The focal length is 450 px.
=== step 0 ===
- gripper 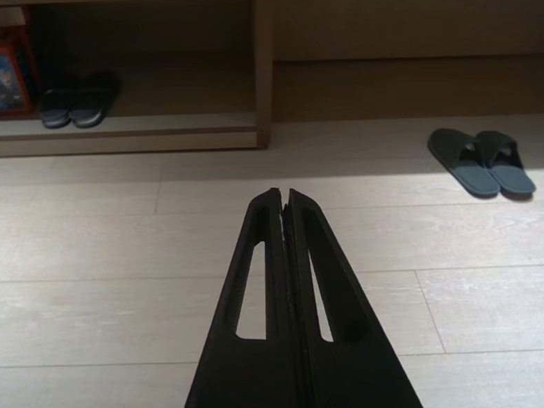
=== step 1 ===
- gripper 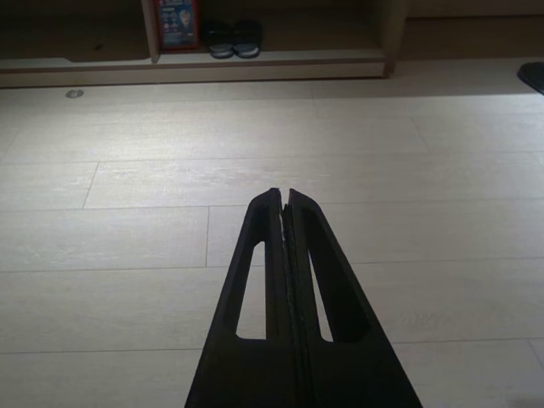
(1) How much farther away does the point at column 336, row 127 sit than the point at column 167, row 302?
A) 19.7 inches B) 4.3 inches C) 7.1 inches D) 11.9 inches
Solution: A
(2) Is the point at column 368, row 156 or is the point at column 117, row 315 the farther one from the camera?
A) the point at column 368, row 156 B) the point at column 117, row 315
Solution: A
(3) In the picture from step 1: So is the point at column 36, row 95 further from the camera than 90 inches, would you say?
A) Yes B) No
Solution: B
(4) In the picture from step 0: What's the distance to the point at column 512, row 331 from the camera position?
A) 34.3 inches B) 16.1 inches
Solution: A
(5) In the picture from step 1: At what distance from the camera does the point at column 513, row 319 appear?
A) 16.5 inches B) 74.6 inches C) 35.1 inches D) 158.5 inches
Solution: C
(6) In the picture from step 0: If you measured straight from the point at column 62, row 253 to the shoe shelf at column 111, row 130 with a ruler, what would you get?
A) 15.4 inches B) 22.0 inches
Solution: A
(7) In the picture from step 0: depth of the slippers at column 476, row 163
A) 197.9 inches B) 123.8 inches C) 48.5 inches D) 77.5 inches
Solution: C
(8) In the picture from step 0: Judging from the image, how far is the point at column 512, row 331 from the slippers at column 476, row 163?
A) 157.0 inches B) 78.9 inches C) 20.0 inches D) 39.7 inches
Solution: C
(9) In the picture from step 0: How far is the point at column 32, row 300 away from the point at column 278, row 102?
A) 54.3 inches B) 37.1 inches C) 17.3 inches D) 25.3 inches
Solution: B
